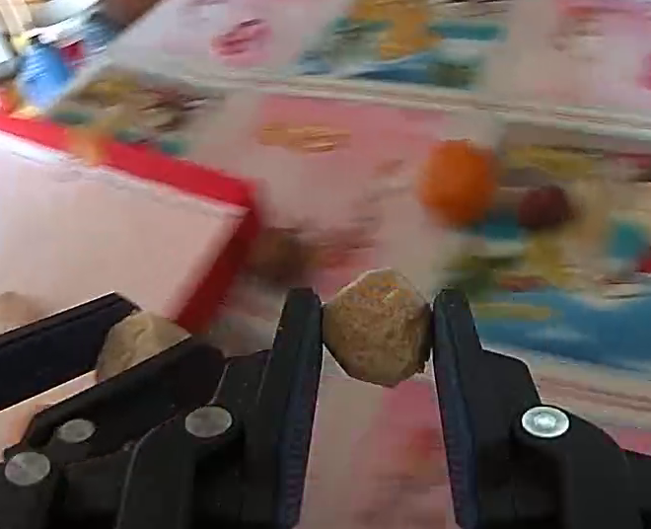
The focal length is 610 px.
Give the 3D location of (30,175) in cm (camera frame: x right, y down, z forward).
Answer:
(-17.3, -4.5, 32.4)

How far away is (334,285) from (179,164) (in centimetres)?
9.1

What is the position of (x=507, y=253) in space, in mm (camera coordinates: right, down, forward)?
(71, -3, 232)

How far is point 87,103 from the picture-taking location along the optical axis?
36.8cm

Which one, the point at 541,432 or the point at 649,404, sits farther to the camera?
the point at 649,404

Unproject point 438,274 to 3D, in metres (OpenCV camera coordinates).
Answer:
(0.044, 0.005, 0.234)

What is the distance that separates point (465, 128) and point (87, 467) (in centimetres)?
24.6

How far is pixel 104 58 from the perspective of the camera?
1.309 ft

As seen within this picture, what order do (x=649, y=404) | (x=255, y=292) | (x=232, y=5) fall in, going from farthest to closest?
(x=232, y=5), (x=255, y=292), (x=649, y=404)

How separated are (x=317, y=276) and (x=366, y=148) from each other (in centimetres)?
7.8

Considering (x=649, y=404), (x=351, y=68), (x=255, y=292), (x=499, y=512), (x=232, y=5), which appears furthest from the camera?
(x=232, y=5)

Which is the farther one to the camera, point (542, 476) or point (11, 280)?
point (11, 280)

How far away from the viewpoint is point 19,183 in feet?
1.051

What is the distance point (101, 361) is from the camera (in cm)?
15.1

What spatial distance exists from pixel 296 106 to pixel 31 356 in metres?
0.227

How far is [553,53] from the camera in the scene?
1.005ft

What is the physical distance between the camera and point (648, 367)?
185 millimetres

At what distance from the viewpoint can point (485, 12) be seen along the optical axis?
349 millimetres

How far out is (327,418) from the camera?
205 mm

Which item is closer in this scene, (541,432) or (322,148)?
(541,432)

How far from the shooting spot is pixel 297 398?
93 millimetres

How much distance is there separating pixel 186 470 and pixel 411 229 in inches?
7.50

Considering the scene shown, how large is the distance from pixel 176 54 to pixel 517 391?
366 millimetres
